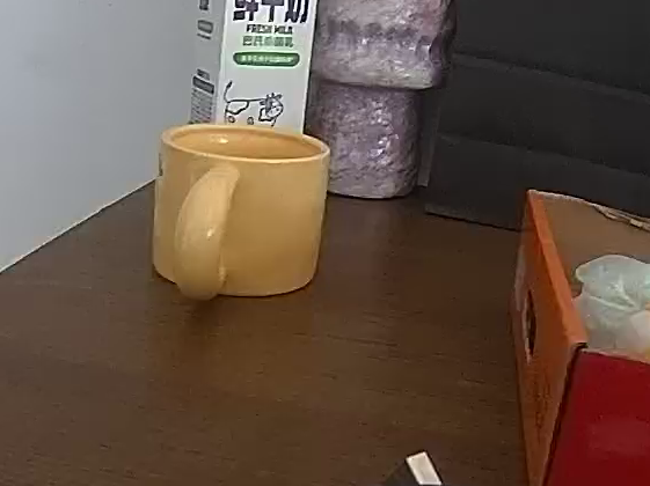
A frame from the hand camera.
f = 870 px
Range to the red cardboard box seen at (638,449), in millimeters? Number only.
282
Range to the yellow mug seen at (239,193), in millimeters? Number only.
431
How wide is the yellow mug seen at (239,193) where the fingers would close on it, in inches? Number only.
3.6
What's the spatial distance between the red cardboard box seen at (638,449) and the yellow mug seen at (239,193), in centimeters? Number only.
24.9
